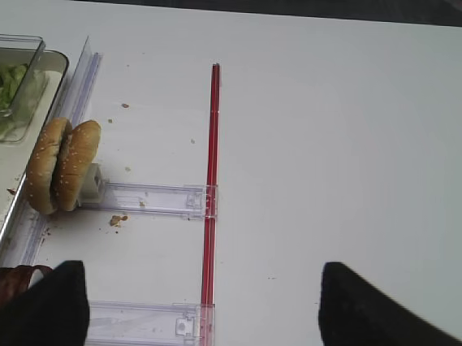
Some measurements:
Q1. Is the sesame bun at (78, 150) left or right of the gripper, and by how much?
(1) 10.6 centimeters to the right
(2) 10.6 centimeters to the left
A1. 2

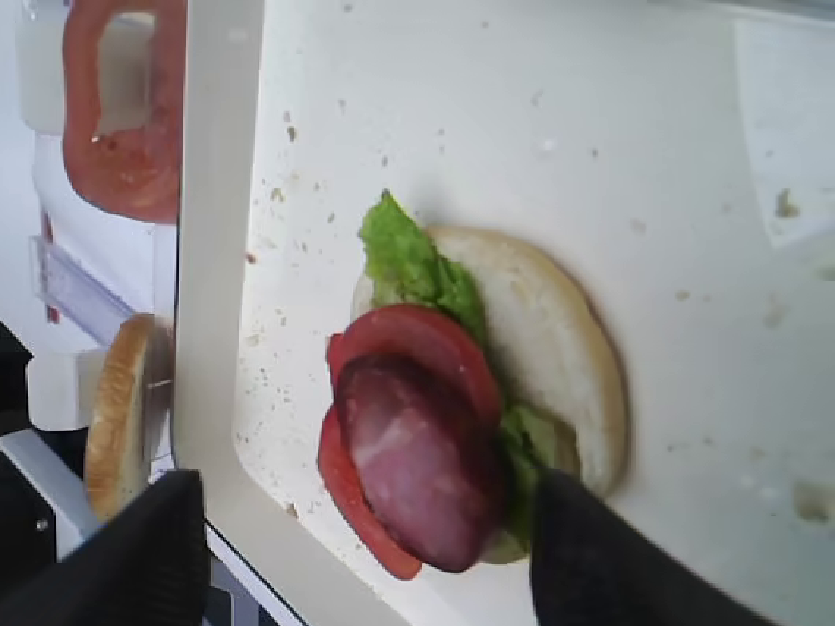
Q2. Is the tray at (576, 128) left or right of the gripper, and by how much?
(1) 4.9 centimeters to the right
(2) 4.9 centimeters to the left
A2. 1

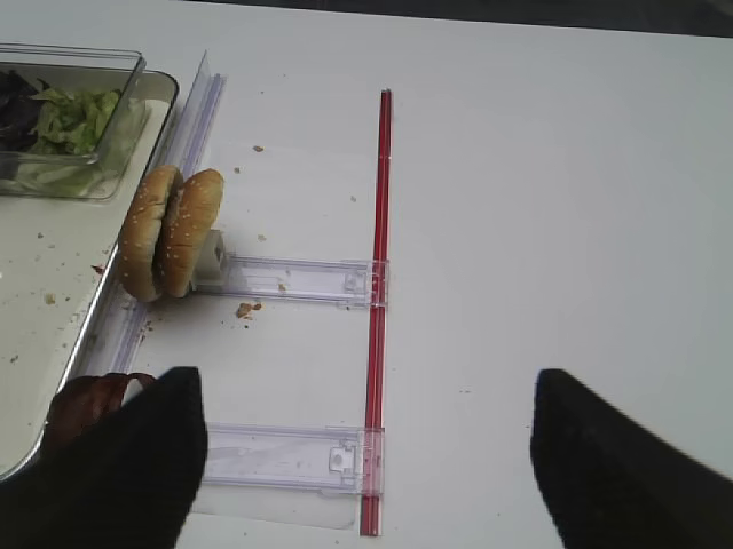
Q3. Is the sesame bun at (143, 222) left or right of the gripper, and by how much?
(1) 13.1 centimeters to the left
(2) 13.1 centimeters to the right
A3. 1

